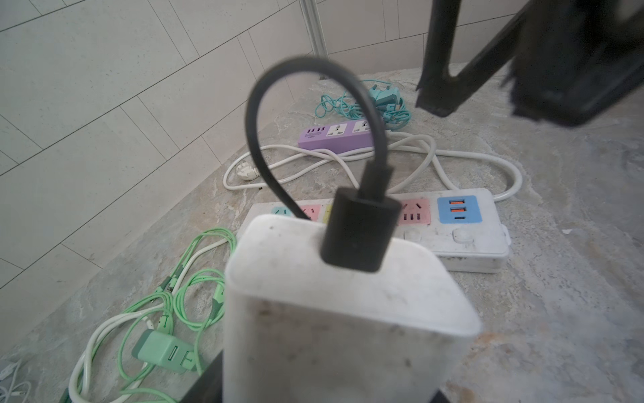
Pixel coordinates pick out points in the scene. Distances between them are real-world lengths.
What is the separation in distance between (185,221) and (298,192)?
244 mm

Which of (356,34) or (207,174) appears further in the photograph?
(356,34)

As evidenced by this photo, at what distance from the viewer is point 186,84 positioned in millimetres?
508

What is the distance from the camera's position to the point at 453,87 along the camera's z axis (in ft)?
0.317

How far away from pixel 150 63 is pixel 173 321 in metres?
0.468

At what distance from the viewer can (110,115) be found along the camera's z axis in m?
0.433

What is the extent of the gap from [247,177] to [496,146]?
0.410 meters

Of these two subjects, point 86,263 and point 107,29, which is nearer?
point 107,29

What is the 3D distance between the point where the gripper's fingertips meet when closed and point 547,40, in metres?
0.107

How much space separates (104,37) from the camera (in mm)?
403

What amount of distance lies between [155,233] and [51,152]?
0.204 m

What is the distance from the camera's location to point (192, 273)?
0.348 m

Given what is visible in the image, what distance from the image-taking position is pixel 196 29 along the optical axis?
19.45 inches

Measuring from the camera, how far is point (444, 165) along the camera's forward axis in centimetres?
31.1

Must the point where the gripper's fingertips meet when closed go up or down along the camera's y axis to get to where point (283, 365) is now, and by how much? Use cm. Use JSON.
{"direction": "up", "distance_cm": 2.2}

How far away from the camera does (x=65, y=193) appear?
413 millimetres

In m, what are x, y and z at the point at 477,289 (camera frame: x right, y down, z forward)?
(0.150, 0.063, 0.202)

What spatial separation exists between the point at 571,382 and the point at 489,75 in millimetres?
193

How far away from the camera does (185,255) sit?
375 mm

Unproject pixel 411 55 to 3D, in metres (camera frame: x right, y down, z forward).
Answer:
(0.265, -0.391, 0.594)

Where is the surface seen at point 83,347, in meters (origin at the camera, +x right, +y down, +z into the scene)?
(-0.335, 0.182, 0.328)

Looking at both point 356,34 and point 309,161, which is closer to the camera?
point 309,161

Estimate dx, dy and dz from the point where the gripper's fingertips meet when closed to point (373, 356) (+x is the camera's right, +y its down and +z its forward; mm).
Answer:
(13, -25, -49)

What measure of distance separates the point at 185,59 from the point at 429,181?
55.0cm

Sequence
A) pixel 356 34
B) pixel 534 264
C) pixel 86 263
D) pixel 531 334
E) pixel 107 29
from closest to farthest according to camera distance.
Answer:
pixel 531 334 → pixel 534 264 → pixel 107 29 → pixel 86 263 → pixel 356 34

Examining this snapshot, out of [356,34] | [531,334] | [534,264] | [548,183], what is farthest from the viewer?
[356,34]

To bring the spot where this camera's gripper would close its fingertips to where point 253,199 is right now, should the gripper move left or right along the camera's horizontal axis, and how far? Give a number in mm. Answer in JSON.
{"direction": "left", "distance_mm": 108}
